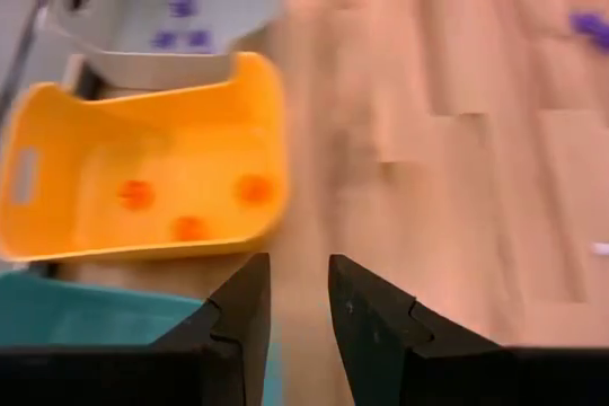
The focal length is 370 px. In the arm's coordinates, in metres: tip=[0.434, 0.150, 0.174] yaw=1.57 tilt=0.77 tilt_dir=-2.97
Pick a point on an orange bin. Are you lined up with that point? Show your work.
Orange bin: pixel (142, 175)
Where the gripper would land if lowered vertically: (322, 324)
Error right in the picture ≈ -0.151 m
Error up in the picture ≈ 0.129 m
Picture right, in the arm's axes = (cos(yaw), sin(yaw)) = (cos(1.57), sin(1.57)) = (0.001, 1.000)
Picture up, in the arm's axes = (-sin(yaw), cos(yaw)) = (-1.000, 0.001)
Move = error right * picture right + error up * picture up = -0.151 * (0.001, 1.000) + 0.129 * (-1.000, 0.001) = (-0.129, -0.151) m
Goal = tip + move = (0.434, 0.150) + (-0.129, -0.151) = (0.305, -0.001) m
Distance to move = sqrt((-0.129)^2 + (-0.151)^2) = 0.199 m
Lined up (within 0.02 m)? 0.199 >= 0.02, so no
